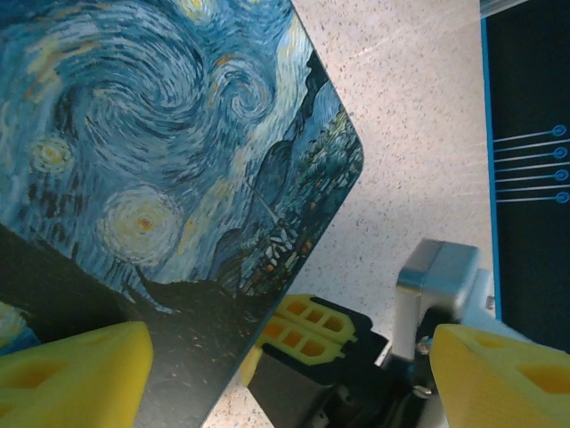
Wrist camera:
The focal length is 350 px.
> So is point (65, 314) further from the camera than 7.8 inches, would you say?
no
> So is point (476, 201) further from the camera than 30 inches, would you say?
no
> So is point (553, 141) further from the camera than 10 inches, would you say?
yes
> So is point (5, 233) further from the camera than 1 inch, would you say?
yes
